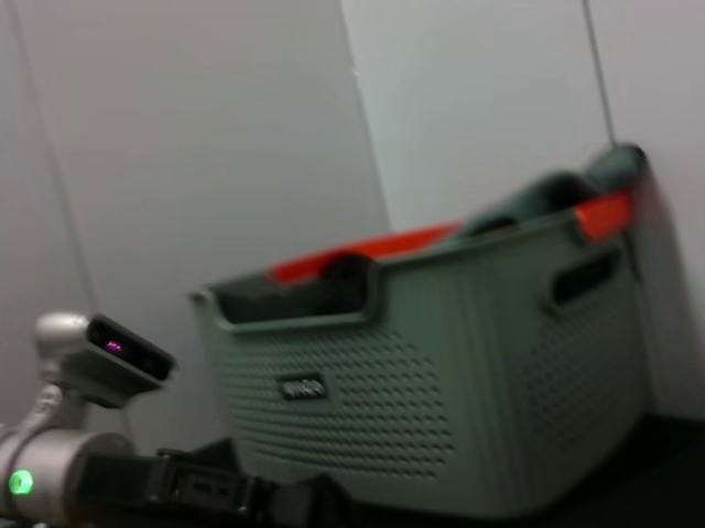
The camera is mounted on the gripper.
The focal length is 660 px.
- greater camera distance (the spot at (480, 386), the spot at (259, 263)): The spot at (259, 263).
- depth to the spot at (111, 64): 28.8 inches.
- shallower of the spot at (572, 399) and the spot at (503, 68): The spot at (572, 399).
